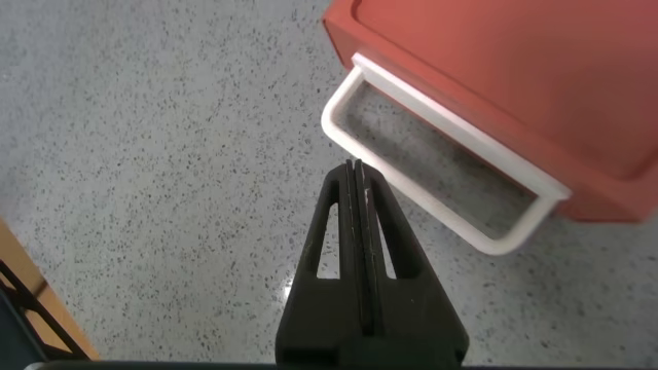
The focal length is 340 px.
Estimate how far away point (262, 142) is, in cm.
28.7
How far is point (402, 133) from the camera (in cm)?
25.7
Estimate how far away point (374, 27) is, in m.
0.19
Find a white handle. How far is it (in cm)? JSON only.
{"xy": [551, 191], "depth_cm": 18.0}
